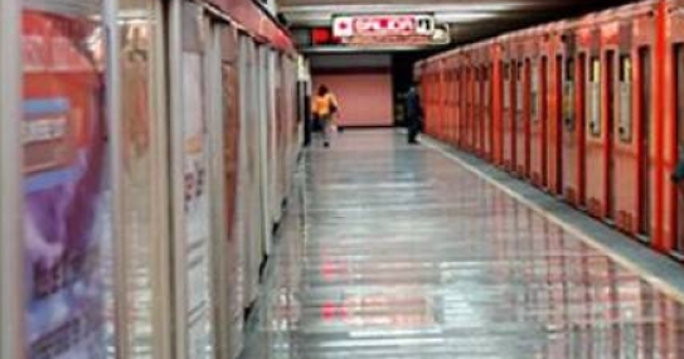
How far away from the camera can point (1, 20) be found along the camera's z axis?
2.98m

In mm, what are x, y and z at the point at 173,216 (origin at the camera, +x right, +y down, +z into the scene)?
(-623, 134, 6013)

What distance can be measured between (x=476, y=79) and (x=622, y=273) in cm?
2188

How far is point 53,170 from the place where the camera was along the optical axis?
341 cm

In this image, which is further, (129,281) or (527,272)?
(527,272)

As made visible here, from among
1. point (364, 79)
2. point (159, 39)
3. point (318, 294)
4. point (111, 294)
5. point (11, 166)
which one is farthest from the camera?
point (364, 79)

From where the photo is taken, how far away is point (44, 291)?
3.28 m

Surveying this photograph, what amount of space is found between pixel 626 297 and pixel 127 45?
762cm

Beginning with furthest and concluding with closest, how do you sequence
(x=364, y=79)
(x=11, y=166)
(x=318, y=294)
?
(x=364, y=79) → (x=318, y=294) → (x=11, y=166)

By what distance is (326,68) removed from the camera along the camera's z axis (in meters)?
62.2

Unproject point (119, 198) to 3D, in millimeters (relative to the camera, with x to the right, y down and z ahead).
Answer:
(-610, 51, 4470)

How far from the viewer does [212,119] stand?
7641 millimetres

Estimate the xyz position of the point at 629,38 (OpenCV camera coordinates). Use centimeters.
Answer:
(302, -149, 1656)

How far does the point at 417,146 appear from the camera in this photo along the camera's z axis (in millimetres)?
43411

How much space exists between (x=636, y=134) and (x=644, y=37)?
1.14 m

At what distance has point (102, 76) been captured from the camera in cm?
409

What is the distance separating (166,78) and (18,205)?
2926 millimetres

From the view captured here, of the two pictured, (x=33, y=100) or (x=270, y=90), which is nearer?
(x=33, y=100)

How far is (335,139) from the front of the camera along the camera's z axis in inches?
2019

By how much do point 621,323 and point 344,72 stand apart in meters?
52.5

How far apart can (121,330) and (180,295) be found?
156 cm

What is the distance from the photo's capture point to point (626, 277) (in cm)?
1315

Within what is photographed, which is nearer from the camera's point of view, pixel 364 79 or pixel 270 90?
pixel 270 90
